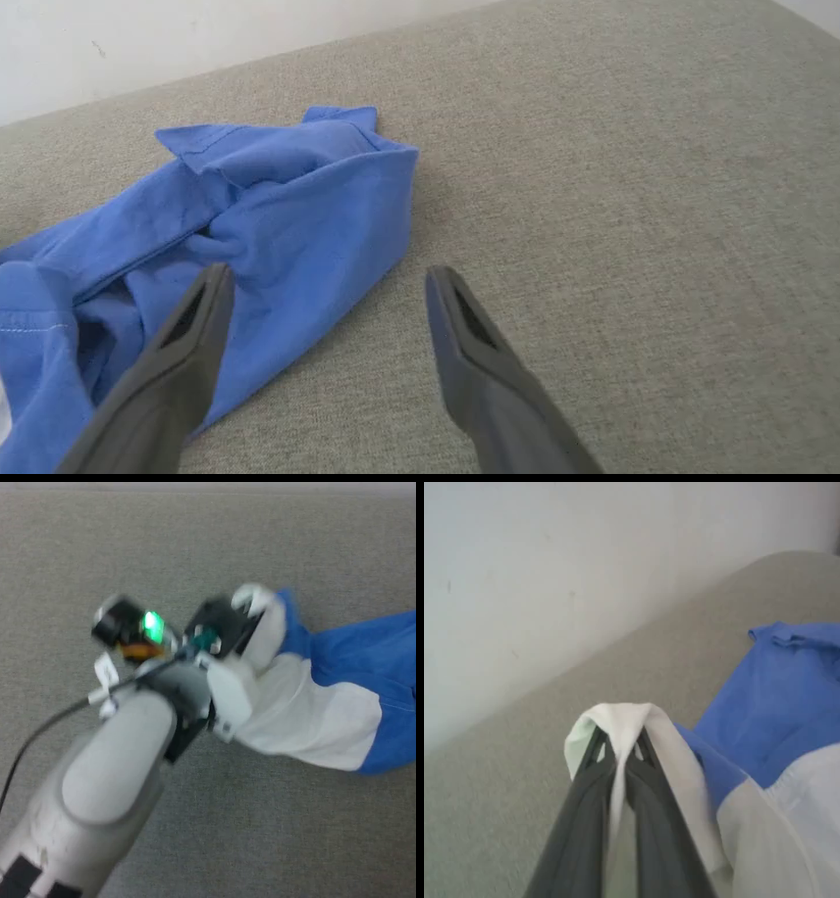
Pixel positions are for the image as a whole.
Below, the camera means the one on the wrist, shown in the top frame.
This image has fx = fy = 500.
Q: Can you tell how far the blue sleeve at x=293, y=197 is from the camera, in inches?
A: Roughly 7.6 inches
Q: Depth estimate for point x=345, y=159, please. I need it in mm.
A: Roughly 194 millimetres
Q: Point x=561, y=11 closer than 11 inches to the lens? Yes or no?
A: No
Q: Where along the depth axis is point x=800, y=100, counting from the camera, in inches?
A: Roughly 11.3 inches
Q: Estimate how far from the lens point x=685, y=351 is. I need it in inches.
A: Roughly 7.7 inches
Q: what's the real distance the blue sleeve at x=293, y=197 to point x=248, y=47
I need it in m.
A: Roughly 0.380 metres
